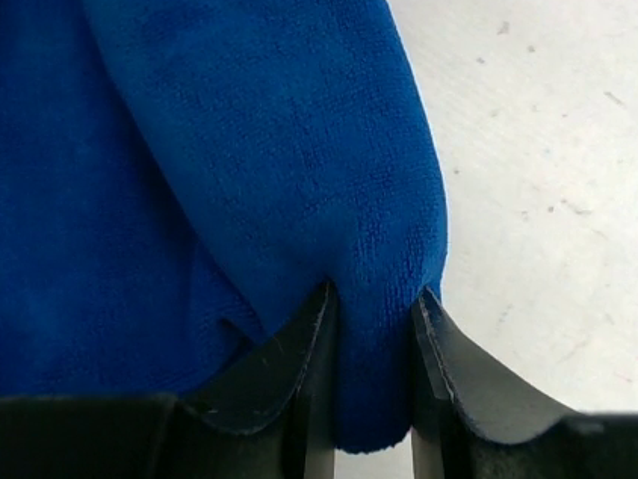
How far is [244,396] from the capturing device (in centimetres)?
8.1

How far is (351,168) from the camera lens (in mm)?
134

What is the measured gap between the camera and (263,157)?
13.7 cm

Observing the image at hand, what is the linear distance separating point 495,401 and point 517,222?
16.4 centimetres

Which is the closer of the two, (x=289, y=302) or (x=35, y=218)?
(x=289, y=302)

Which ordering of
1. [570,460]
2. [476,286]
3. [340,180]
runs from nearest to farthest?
1. [570,460]
2. [340,180]
3. [476,286]

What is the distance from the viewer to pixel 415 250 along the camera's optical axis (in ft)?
0.430

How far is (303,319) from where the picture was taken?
4.51 inches

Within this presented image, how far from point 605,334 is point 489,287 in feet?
0.198

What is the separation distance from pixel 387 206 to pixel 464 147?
0.342 ft

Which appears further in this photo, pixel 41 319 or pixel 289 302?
pixel 41 319

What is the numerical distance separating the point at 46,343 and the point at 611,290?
20.9 centimetres

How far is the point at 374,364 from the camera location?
0.127 metres

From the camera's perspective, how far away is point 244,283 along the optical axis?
0.143 meters

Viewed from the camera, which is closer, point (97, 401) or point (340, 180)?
point (97, 401)

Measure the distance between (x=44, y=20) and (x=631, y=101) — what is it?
235 millimetres

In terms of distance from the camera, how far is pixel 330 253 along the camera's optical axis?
133mm

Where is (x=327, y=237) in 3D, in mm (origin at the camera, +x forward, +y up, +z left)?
(133, 0, -2)

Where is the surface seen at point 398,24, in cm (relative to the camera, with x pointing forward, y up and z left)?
(22.1, 8.1, -3.0)

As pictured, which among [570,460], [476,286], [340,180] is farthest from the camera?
[476,286]

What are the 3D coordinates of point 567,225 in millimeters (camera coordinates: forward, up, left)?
(236, 6, -102)

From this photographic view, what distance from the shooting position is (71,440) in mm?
34
